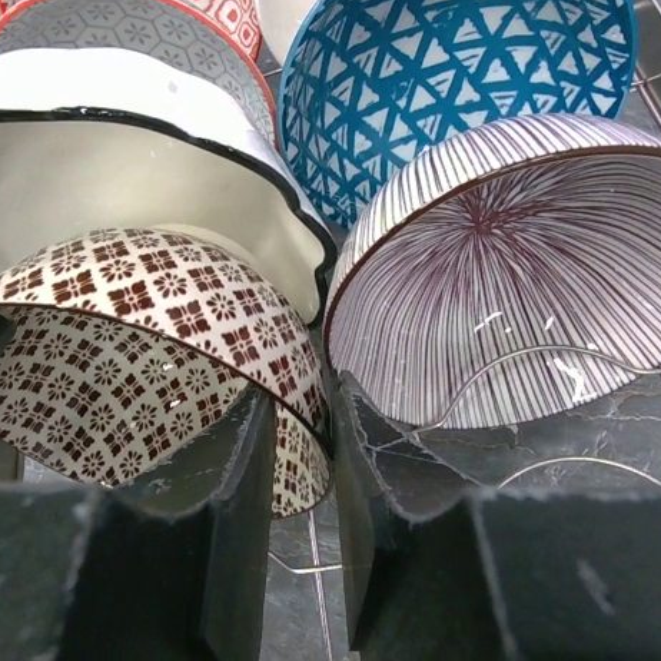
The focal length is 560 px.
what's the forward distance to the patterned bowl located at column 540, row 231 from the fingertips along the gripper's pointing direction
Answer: ~0.061 meters.
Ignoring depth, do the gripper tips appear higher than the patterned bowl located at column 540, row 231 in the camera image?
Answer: No.
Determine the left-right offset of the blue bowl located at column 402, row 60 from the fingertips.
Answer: 0.039 meters to the right.
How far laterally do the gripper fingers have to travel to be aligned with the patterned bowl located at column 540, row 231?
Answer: 0.081 meters to the right.
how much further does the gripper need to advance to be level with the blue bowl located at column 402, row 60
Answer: ~0.137 meters.
